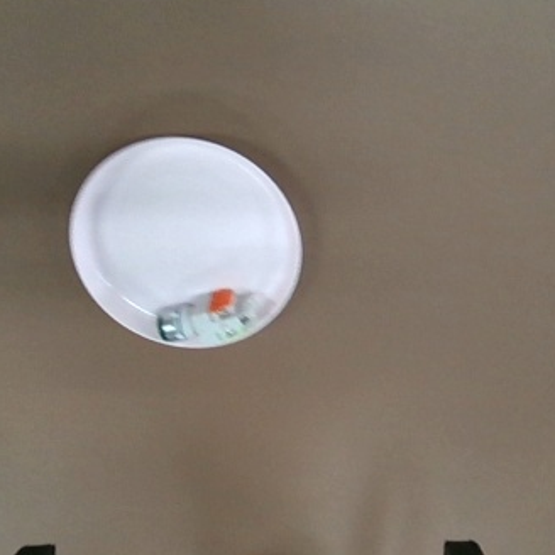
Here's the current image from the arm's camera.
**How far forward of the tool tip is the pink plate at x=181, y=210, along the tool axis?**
approximately 14.8 inches

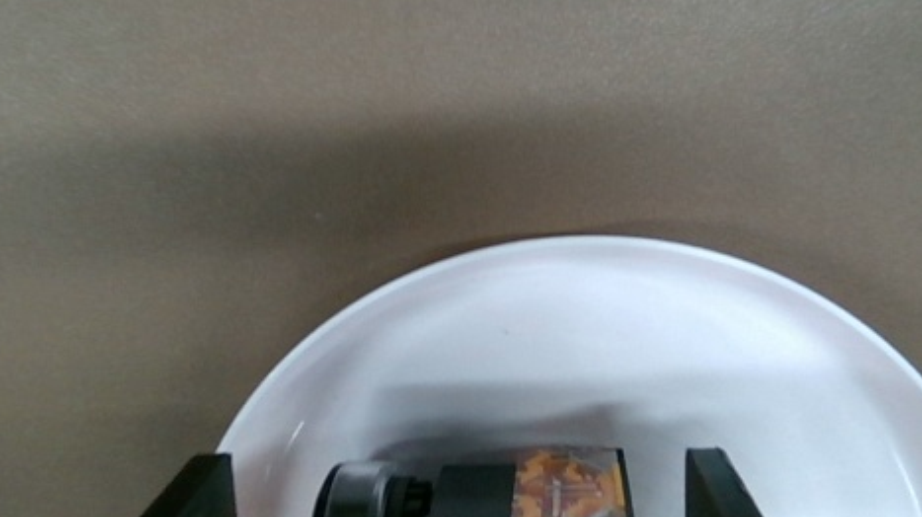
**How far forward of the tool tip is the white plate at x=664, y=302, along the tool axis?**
approximately 0.4 inches

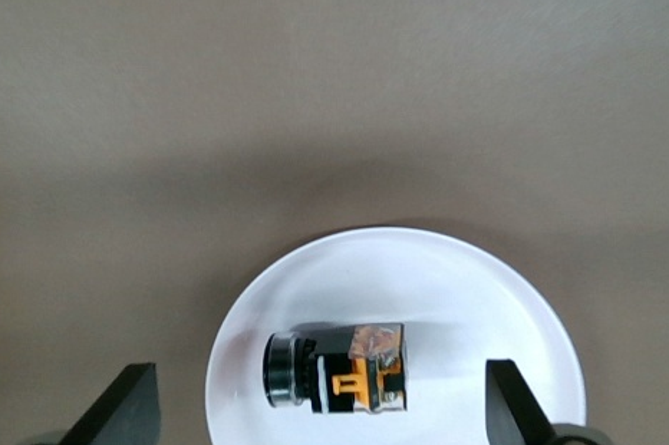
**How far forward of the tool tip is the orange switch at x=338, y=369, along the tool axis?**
approximately 3.3 inches

